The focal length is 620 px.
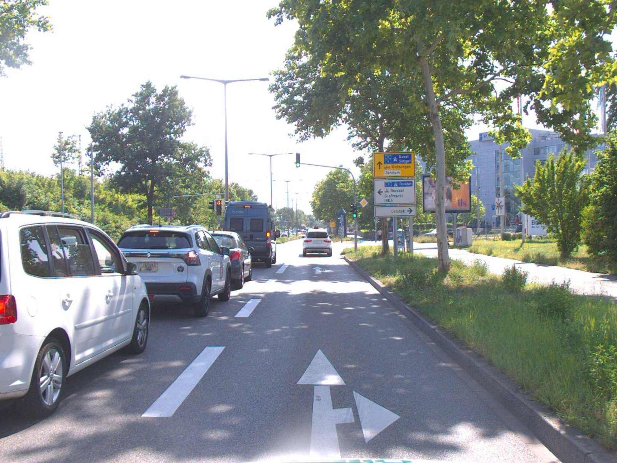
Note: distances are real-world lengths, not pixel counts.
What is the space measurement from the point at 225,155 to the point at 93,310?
3218 cm

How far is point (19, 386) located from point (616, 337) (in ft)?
18.2

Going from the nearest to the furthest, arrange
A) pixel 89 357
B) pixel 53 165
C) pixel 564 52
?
pixel 89 357 → pixel 564 52 → pixel 53 165

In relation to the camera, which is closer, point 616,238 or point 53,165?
point 616,238

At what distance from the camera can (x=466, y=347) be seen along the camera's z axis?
7.55 m

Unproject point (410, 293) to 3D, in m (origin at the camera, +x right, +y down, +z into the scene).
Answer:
(2.04, 1.19, 12.43)

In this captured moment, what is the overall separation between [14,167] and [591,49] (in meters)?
63.0

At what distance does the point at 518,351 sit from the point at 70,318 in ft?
14.2

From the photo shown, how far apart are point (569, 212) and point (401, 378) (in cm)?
2566

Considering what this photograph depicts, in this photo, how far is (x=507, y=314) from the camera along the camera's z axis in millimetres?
9366

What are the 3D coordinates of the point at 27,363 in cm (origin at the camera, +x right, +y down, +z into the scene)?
(-213, 95, 480)

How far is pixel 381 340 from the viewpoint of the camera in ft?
29.2

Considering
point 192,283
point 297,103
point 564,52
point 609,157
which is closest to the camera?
point 564,52

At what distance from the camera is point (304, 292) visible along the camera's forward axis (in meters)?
15.8

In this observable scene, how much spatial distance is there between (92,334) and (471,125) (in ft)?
91.6

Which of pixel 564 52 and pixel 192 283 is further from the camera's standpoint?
pixel 192 283

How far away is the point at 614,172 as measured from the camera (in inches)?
775

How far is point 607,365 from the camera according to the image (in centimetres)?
495

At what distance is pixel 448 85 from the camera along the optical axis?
61.1 ft

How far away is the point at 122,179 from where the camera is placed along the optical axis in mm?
79383

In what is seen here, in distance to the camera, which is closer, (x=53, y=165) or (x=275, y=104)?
(x=275, y=104)

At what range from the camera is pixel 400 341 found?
886cm

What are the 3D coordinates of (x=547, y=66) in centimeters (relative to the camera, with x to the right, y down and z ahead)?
(276, -182, 710)
